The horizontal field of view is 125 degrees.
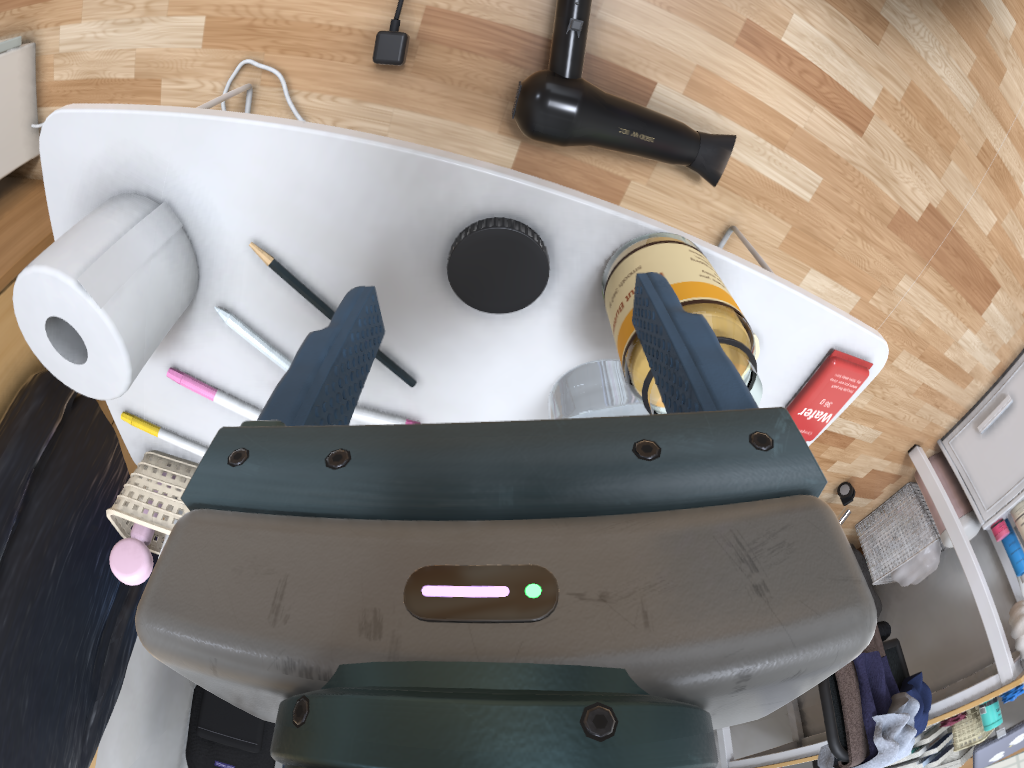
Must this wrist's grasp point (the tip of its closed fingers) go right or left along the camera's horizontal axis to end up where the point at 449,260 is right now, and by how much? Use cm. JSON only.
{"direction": "left", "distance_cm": 3.7}

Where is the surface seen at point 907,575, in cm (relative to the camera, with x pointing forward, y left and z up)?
(107.2, -131.4, -63.6)

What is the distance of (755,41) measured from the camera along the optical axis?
0.412 metres

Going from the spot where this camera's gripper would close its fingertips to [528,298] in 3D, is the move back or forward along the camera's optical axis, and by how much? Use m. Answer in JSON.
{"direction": "forward", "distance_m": 0.147}

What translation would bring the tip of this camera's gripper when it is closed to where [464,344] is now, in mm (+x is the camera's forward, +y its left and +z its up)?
(194, 34, 1)

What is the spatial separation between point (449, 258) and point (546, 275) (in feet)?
0.207

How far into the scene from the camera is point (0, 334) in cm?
33.7

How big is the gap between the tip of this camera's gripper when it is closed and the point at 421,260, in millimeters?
163

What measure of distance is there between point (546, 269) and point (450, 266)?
0.061 metres

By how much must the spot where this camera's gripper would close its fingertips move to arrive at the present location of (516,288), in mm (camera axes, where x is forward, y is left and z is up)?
(142, -5, 34)

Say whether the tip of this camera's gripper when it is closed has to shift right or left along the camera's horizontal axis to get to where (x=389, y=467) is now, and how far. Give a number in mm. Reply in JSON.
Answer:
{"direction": "left", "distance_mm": 17}

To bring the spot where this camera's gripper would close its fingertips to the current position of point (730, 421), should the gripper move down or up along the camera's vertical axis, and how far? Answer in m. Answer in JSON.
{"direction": "down", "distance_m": 0.035}

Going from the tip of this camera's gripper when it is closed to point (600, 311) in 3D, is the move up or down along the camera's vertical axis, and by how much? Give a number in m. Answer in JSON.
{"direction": "up", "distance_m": 0.024}

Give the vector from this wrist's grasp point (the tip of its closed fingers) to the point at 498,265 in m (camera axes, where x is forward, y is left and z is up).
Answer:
(0.129, 0.006, 0.046)

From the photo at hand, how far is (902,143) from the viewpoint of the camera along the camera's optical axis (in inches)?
18.44

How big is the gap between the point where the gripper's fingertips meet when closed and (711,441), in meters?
0.103

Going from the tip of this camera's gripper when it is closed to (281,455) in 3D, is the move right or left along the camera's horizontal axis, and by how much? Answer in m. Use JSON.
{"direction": "left", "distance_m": 0.038}

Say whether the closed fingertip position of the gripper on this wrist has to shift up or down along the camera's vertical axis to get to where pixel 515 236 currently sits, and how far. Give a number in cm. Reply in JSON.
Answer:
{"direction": "up", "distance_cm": 6.1}

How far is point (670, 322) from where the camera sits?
127mm

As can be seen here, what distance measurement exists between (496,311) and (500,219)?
6.4cm
